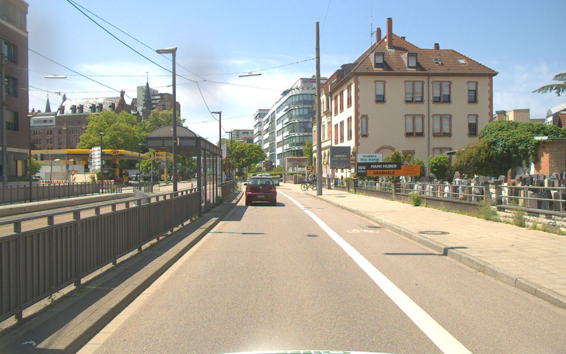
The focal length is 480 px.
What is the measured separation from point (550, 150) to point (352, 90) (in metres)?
22.3

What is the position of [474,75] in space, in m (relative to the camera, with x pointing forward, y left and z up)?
(49.98, -19.62, 9.89)

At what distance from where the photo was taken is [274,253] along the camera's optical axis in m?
9.56

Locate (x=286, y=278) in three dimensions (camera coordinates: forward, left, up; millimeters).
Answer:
(7286, 22, -1514)

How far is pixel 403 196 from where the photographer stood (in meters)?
23.5

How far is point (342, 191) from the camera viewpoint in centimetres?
4008

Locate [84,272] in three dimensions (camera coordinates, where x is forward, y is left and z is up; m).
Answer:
(6.12, 2.61, -1.20)

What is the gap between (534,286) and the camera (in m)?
6.47

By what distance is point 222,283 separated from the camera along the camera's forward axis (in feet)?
22.7

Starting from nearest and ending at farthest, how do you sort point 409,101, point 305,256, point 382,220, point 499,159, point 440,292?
point 440,292 < point 305,256 < point 382,220 < point 499,159 < point 409,101

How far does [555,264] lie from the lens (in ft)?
25.5

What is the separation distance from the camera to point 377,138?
1935 inches

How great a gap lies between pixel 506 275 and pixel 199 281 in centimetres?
461

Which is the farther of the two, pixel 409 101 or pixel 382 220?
pixel 409 101

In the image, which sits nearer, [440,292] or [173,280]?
[440,292]

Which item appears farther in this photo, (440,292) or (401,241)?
(401,241)

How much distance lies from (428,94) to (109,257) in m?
46.9

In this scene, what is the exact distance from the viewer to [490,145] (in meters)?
35.3

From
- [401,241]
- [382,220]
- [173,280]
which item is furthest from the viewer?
[382,220]

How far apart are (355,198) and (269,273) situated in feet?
72.6

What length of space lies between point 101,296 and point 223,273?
2218 mm

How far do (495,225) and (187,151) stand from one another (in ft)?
38.0

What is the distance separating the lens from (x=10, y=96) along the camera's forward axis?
43.1 meters
